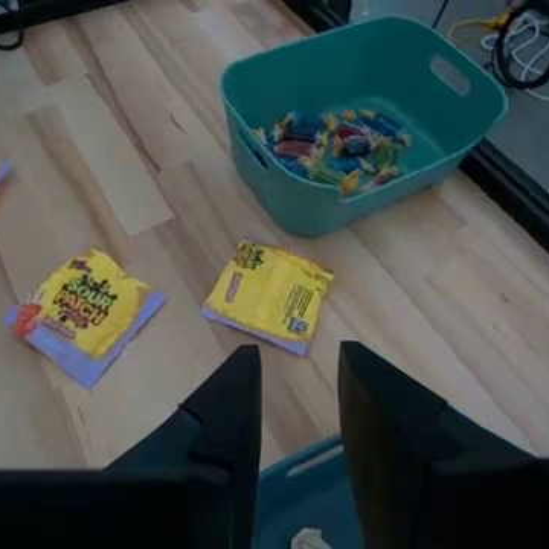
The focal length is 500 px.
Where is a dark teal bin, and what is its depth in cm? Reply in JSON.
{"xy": [366, 66], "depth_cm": 45.4}
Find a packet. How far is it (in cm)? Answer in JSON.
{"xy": [269, 292], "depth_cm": 36.0}
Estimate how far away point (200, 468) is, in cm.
5.7
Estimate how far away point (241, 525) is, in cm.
7.2
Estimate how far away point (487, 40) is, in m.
1.978
